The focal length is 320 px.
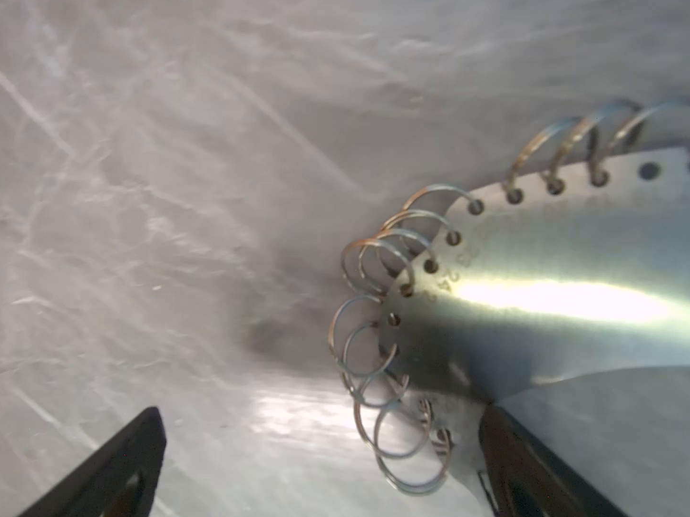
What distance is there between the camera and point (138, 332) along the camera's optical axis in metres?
0.128

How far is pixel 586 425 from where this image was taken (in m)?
0.099

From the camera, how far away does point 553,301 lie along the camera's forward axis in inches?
3.69

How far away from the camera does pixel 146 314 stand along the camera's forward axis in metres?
0.126

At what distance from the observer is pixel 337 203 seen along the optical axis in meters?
0.105

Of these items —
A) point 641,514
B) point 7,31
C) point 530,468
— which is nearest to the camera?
point 530,468

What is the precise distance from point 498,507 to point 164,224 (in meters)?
0.136

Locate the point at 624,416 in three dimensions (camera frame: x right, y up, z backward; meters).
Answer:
(0.076, -0.040, -0.097)

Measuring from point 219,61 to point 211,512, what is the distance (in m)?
0.163

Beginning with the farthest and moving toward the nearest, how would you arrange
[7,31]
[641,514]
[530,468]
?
[7,31]
[641,514]
[530,468]

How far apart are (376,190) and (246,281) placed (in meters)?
0.055

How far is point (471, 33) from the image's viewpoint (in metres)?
0.091

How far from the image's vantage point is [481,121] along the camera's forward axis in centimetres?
9.3

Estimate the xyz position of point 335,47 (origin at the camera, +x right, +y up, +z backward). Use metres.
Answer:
(-0.004, 0.063, -0.098)

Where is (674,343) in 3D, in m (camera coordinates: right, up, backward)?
(0.084, -0.020, -0.090)

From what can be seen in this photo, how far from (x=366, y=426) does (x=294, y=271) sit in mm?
55

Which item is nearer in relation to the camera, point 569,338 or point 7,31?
point 569,338

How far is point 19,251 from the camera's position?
13.7cm

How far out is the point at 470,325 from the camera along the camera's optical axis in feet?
0.326

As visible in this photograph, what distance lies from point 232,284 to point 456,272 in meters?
0.077

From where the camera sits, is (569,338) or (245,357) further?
(245,357)

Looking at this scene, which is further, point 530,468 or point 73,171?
point 73,171
